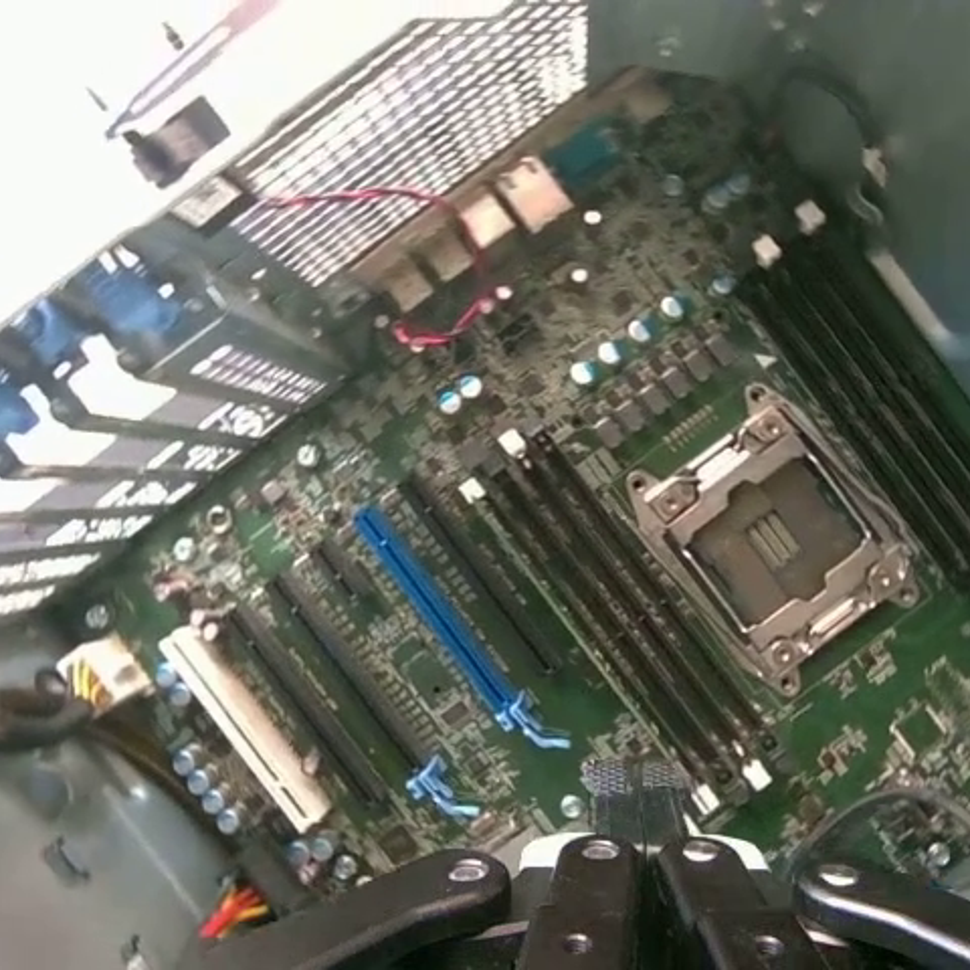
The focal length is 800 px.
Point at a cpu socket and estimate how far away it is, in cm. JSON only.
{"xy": [766, 526], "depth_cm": 30.2}
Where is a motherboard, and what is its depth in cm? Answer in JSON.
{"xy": [690, 516], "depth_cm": 29.4}
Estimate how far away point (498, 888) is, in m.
0.089
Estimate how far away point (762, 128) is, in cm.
29.6
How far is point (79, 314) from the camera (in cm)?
18.5
